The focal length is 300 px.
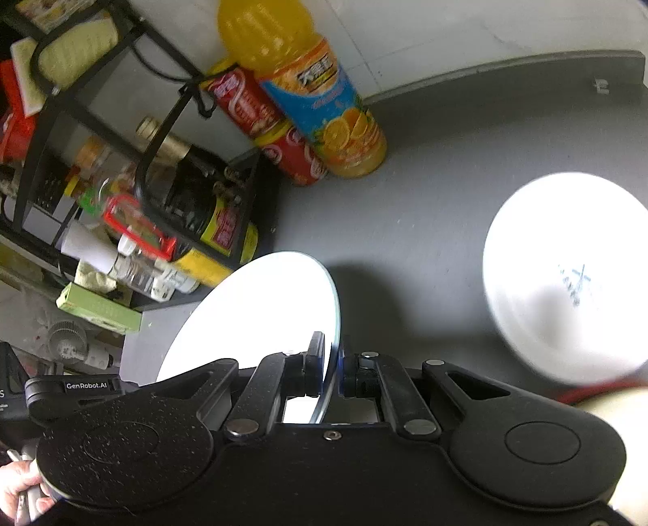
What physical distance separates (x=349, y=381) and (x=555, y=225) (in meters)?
0.223

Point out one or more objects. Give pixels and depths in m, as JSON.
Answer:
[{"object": "orange juice bottle", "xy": [308, 89], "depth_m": 0.240}, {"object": "white bowl", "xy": [567, 275], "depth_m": 0.189}]

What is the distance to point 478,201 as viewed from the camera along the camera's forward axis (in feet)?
0.857

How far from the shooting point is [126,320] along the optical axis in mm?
459

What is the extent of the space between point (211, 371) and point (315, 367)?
0.037m

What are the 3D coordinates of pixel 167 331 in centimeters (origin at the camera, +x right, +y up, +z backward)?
(-26.7, -10.4, -42.5)

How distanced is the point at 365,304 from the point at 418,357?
73 millimetres

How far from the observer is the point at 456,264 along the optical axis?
9.85 inches

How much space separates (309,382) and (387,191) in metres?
0.264

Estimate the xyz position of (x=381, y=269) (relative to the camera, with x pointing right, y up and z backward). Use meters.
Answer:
(0.046, -0.002, -0.287)

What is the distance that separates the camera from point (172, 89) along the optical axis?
0.981 ft

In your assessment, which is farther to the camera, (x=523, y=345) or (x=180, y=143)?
(x=180, y=143)

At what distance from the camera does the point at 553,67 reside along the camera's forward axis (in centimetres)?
22.9

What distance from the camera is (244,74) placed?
0.262 m

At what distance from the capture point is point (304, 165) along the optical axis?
0.358m

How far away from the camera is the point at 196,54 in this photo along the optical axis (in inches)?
10.39

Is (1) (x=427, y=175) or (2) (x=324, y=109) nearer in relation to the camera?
(2) (x=324, y=109)

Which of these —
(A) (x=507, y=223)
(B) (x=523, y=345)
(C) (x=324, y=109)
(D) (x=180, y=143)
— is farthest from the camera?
(D) (x=180, y=143)
